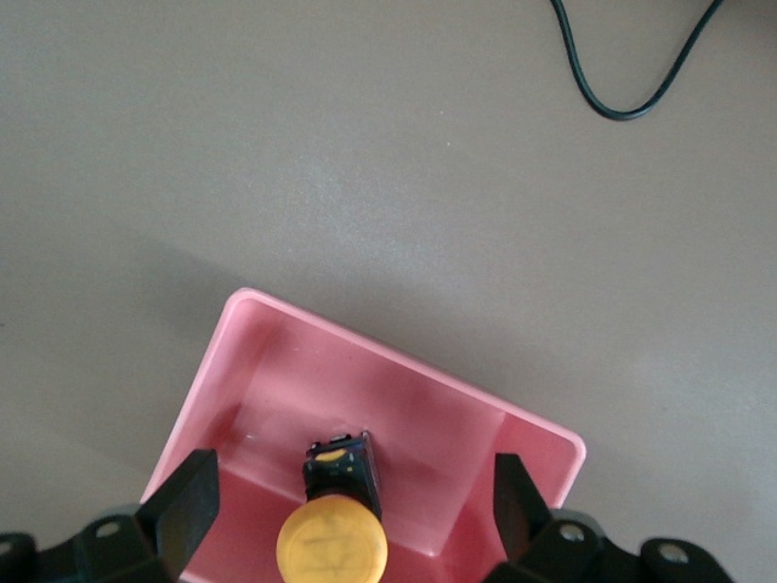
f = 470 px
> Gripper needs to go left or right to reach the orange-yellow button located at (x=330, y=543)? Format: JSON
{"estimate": "left"}
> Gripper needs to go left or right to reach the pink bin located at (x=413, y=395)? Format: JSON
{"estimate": "right"}
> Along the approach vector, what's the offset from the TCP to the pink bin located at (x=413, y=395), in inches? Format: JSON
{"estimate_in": 3.0}
